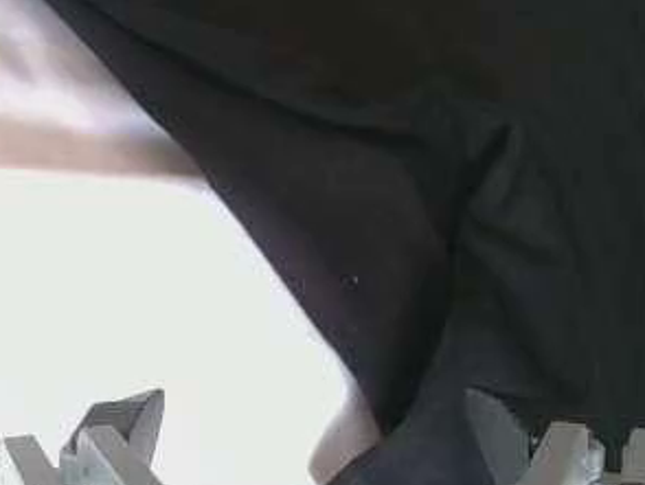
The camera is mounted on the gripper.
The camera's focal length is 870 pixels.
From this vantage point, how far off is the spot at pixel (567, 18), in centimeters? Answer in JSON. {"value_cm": 40.6}
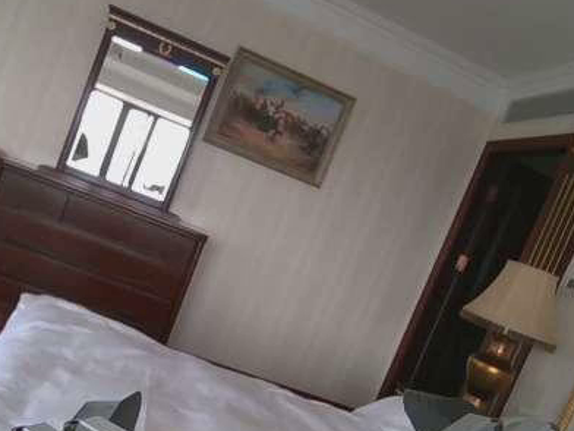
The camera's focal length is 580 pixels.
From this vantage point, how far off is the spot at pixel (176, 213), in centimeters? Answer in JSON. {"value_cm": 351.0}
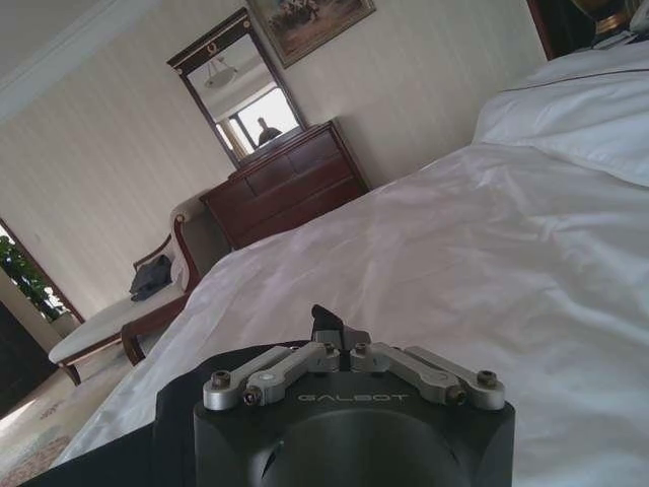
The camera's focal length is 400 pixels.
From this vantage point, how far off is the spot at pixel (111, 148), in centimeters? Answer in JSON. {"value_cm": 340.1}
